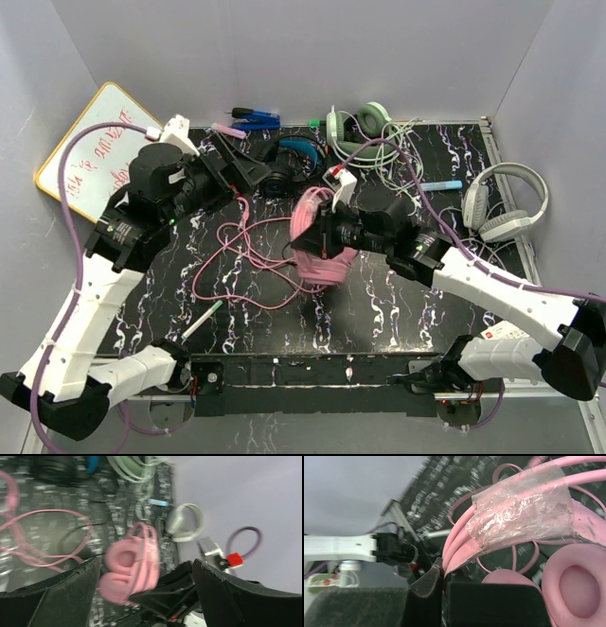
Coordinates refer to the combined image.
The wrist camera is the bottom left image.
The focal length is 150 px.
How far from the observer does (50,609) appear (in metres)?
0.074

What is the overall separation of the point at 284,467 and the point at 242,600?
2.577 feet

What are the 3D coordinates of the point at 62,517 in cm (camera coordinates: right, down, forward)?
(-24.1, -7.2, 42.8)

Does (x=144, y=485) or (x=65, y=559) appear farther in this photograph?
(x=144, y=485)

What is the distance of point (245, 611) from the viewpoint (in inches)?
2.69

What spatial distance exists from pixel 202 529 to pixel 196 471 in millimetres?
325

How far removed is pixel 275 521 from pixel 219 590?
27.98 inches

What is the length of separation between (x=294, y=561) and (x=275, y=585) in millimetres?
115

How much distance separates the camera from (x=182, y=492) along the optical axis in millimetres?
901

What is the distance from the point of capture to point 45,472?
0.356 meters

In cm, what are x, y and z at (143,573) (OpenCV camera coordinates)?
(-0.8, 5.2, 26.2)

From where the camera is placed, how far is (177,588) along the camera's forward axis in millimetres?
252

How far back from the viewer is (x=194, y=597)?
25.3cm

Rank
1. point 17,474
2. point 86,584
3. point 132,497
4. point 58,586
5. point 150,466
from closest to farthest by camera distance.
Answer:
point 58,586, point 86,584, point 17,474, point 150,466, point 132,497

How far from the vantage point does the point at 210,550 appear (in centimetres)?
23.4

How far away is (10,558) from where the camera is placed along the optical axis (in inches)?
13.40

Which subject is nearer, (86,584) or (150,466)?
(86,584)
